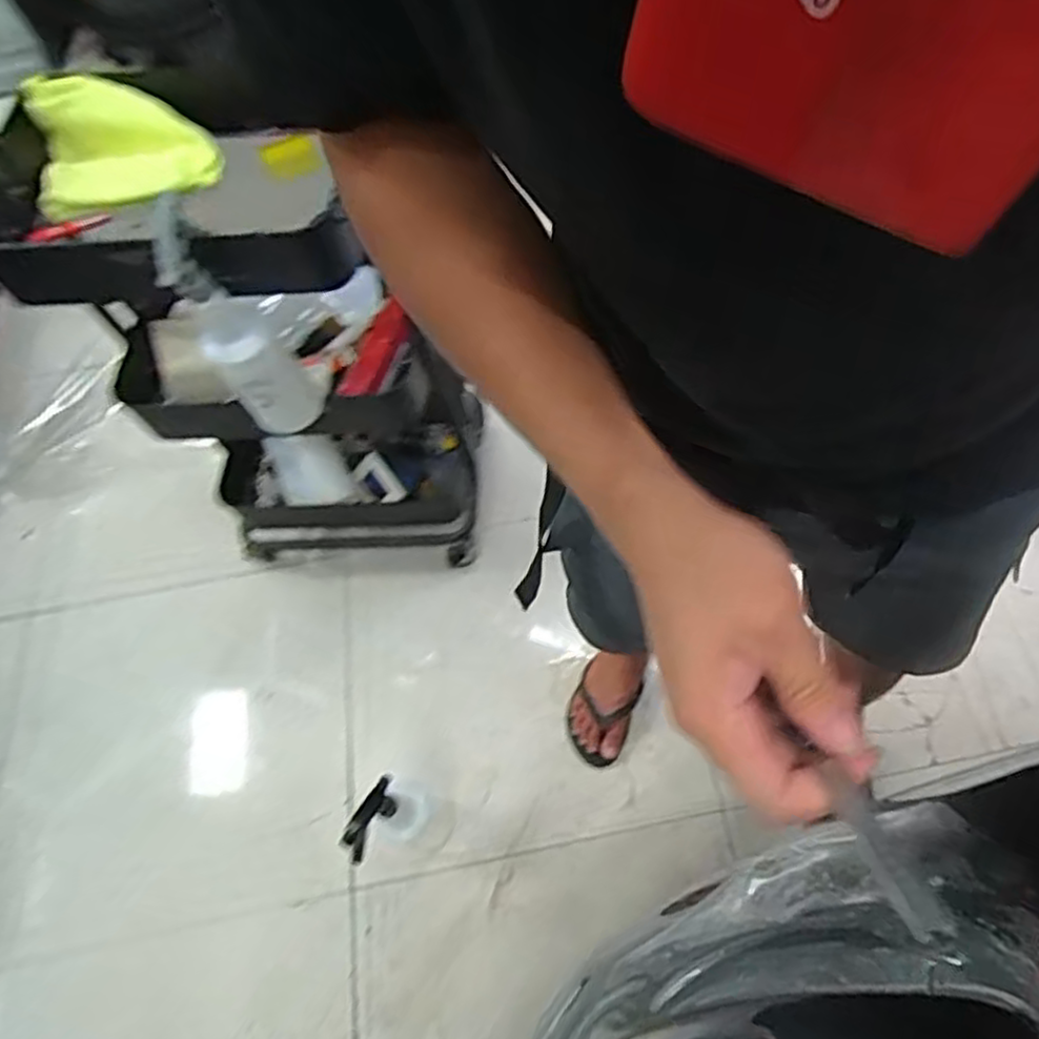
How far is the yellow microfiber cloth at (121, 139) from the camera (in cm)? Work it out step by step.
Edges: (43, 167), (224, 167)
True size ≈ 22.0 cm
Size in pixels = 224 − 43 = 181 px
Focal length ≈ 750 px
Distance = focal length × true size / size in pixels = 750 × 22.0 / 181 = 91.2 cm
